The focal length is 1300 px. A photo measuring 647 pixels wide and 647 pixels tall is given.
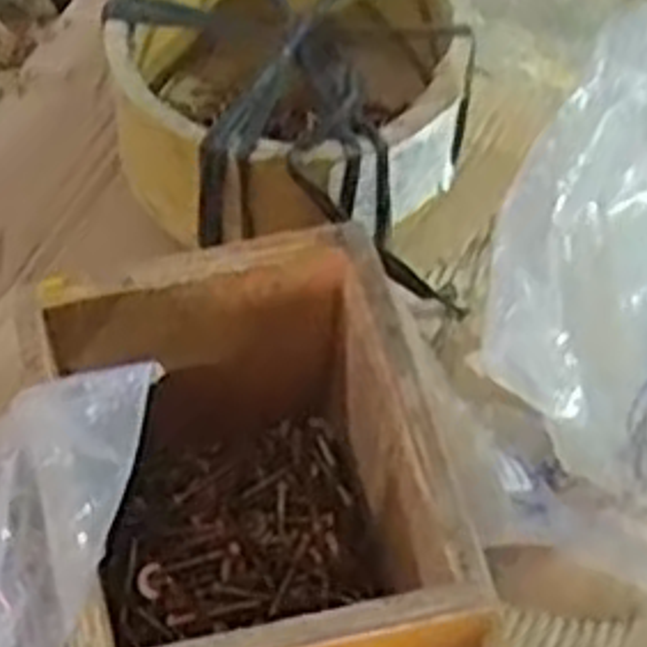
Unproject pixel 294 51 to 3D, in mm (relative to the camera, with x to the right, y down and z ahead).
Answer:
(-17, -157, 777)

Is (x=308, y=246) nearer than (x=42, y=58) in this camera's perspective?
Yes

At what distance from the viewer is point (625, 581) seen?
2.304 ft

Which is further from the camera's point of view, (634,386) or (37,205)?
(37,205)

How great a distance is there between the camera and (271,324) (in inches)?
25.96

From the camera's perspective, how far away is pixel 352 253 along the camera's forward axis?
62.2 cm

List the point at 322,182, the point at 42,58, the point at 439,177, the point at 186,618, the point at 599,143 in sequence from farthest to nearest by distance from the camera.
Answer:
the point at 42,58
the point at 439,177
the point at 322,182
the point at 186,618
the point at 599,143

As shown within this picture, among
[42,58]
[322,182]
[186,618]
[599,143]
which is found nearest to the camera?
[599,143]

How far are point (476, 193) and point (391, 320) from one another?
10.17 inches

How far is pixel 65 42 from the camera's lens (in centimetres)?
91.7

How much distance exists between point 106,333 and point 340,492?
0.534 feet

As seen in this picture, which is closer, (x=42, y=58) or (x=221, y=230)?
(x=221, y=230)

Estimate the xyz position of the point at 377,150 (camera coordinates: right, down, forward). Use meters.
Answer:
(0.030, -0.097, 0.750)

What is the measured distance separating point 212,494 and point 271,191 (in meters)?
0.175

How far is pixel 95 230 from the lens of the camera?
84.5cm

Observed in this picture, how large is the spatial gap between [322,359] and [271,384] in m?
0.031

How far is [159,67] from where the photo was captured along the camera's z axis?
2.749 ft

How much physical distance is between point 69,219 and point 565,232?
383mm

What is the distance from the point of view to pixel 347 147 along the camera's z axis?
0.751 m

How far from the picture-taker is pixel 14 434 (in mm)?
568

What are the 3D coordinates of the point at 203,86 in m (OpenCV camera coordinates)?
(-0.082, -0.160, 0.895)

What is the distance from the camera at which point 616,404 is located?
57.5cm

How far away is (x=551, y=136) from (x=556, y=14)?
143.5 centimetres
